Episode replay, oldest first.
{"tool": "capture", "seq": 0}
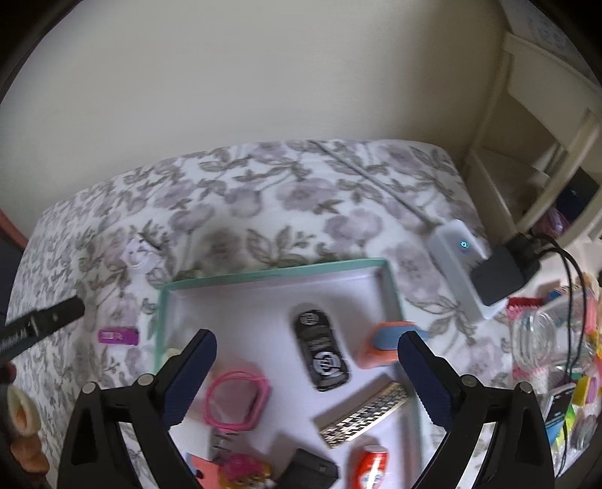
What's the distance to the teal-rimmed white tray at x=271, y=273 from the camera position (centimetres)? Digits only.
21.2
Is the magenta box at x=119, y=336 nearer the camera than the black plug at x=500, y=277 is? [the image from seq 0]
No.
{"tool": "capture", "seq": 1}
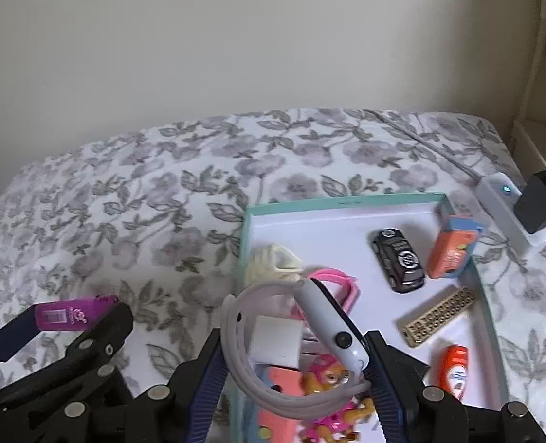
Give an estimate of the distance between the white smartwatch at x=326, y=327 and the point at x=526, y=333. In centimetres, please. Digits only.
27.2
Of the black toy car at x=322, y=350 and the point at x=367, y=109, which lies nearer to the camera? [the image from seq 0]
black toy car at x=322, y=350
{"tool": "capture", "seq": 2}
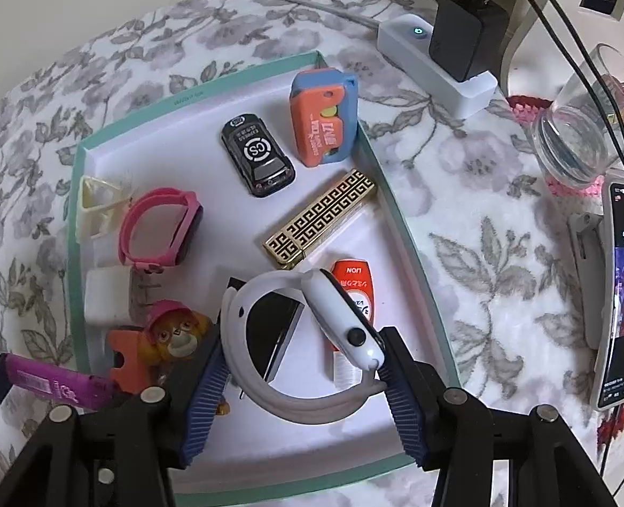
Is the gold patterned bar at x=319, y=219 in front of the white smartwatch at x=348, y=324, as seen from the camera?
No.
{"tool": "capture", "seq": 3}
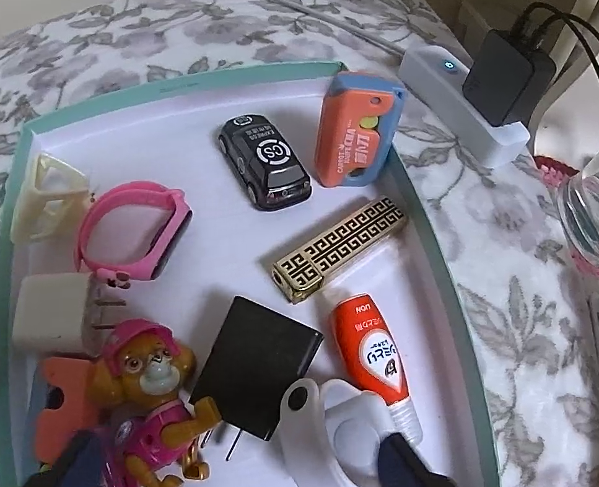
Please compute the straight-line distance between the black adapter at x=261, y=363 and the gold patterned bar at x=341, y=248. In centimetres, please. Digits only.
7.3
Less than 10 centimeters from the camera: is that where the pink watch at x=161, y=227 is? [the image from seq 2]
No.
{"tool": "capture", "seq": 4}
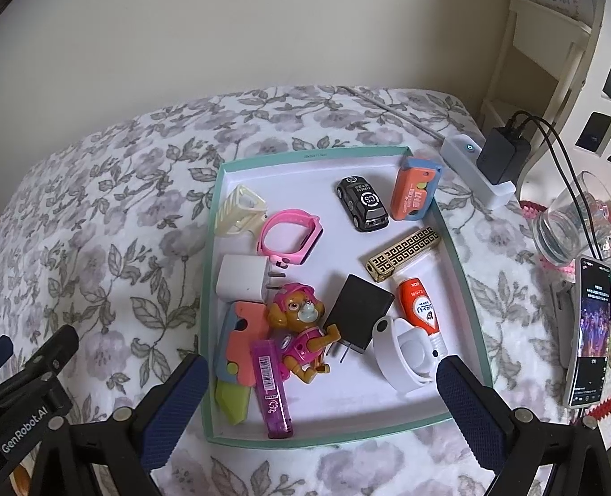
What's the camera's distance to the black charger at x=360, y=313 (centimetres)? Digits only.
20.4
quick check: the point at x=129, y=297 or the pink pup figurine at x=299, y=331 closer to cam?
pink pup figurine at x=299, y=331
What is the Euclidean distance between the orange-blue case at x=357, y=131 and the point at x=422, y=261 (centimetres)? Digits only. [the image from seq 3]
7.6
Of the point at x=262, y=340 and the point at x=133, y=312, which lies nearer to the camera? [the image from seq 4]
point at x=262, y=340
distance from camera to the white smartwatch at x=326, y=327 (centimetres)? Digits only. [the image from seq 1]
9.3
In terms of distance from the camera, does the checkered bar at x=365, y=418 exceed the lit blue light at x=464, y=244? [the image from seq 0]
No.
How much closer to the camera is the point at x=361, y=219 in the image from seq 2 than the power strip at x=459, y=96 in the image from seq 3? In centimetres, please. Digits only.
4.3
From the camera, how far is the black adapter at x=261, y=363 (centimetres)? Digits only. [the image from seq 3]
14.7
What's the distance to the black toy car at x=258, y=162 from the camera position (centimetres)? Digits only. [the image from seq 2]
20.2
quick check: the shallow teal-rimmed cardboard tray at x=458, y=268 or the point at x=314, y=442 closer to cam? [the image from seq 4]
point at x=314, y=442
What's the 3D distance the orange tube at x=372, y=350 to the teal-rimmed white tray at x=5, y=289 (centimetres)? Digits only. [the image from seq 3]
19.2
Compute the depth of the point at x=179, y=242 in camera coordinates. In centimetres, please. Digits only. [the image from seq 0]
26.7
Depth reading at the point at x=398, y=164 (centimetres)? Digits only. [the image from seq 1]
38.2
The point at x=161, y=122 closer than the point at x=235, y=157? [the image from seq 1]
No.
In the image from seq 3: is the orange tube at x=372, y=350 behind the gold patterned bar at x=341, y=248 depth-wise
No.
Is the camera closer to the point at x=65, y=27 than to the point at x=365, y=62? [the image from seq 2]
No.
